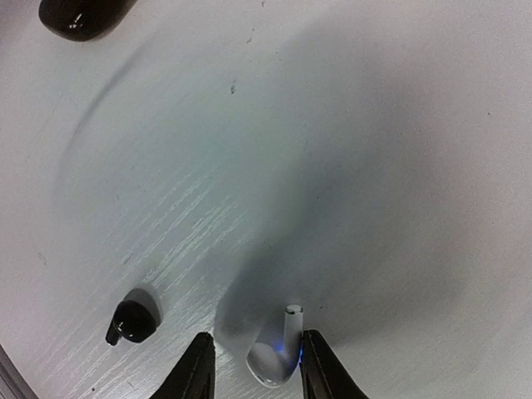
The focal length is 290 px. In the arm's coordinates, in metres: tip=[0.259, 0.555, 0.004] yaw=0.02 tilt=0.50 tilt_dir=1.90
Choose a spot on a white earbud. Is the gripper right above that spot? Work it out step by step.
White earbud: at (273, 361)
Going straight down, the gripper lands at: (258, 345)
Offset right in the image ≈ 0.006 m
Offset up in the image ≈ -0.004 m
Image right, in the arm's axes = (cos(yaw), sin(yaw)) = (cos(0.02), sin(0.02)) = (1.000, 0.020)
Image up, in the arm's axes = (-sin(yaw), cos(yaw)) = (-0.020, 1.000)
Move = offset right × image right + offset up × image up = 0.006 × (1.000, 0.020) + (-0.004) × (-0.020, 1.000) = (0.006, -0.004) m
Target = tip + move = (0.259, 0.555) + (0.006, -0.004) = (0.265, 0.551) m
Length of the move = √(0.006² + (-0.004)²) = 0.007 m
Lined up (within 0.02 m)? 0.007 < 0.02, so yes
